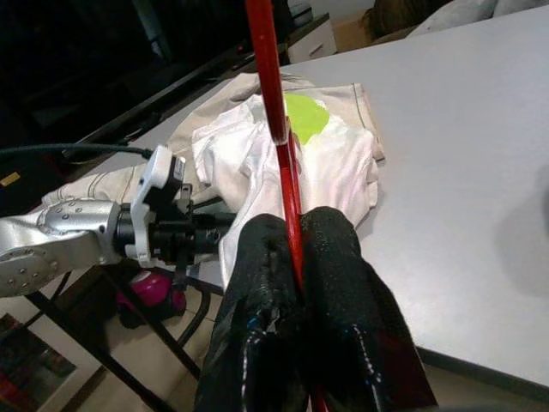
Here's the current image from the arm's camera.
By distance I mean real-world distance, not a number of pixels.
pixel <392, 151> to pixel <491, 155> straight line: 9.8 centimetres
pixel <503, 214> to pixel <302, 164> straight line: 17.7 centimetres
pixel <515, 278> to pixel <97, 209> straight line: 34.3 centimetres
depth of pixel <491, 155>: 34.5 centimetres
